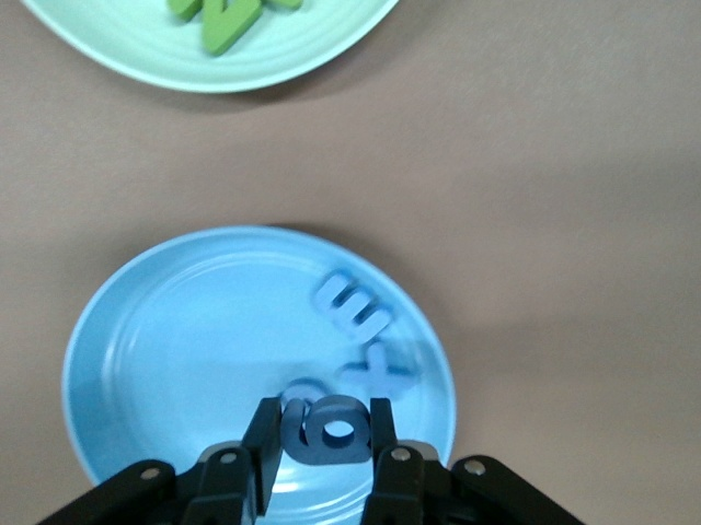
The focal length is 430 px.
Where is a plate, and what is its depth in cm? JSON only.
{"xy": [222, 319], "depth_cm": 22.2}
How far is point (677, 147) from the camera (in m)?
0.201
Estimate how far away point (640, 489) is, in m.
0.247
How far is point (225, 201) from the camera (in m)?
0.213
